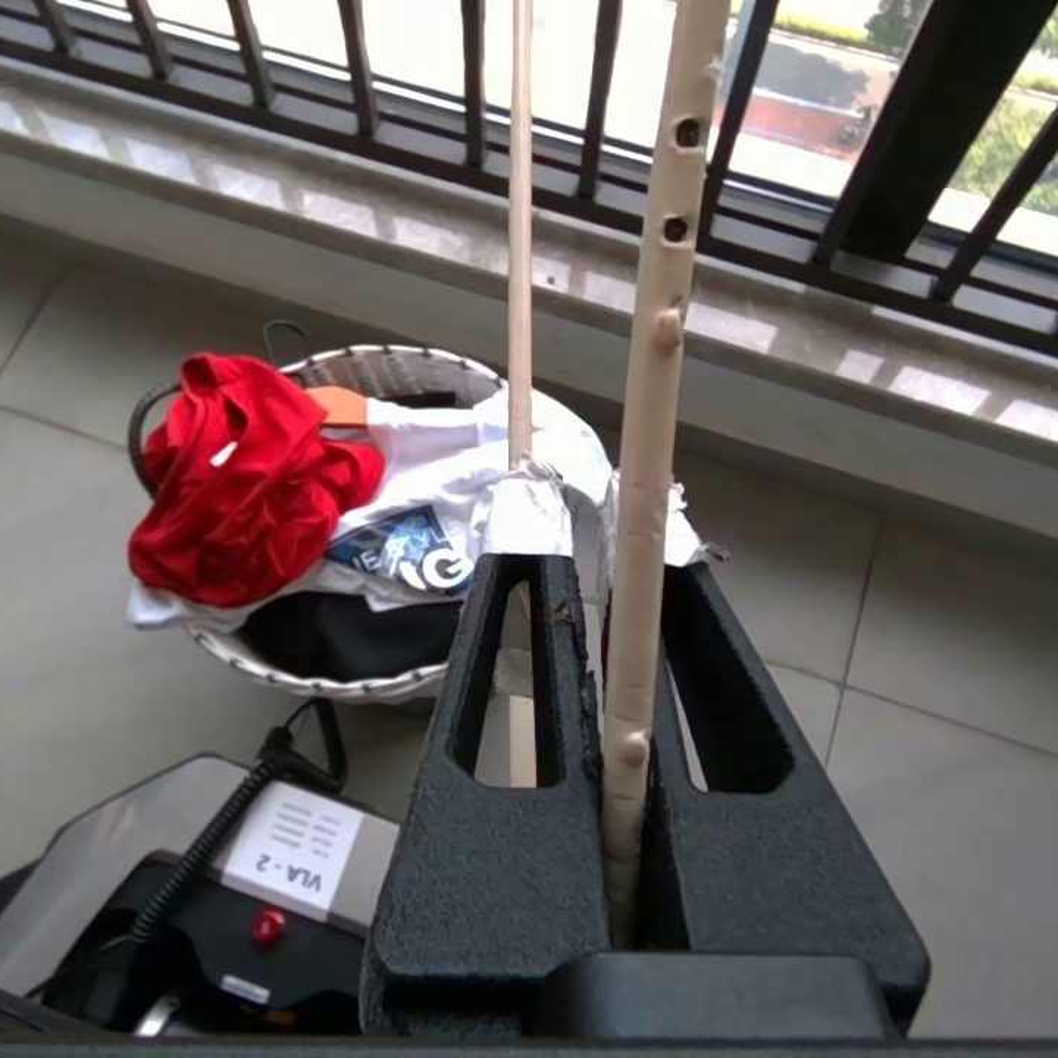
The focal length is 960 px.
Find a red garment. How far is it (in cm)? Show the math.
Pixel: (234, 534)
Edge pixels: (196, 602), (298, 389)
Size in the image = √((298 - 196)² + (602 - 389)²) = 236 px
Real size ≈ 20.6 cm
Distance = focal length · real size / size in the image = 960 · 20.6 / 236 = 83.8 cm
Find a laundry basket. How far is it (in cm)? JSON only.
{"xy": [390, 372], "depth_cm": 96.7}
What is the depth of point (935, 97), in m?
0.801
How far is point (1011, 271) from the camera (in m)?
0.971
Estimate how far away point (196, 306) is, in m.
1.351
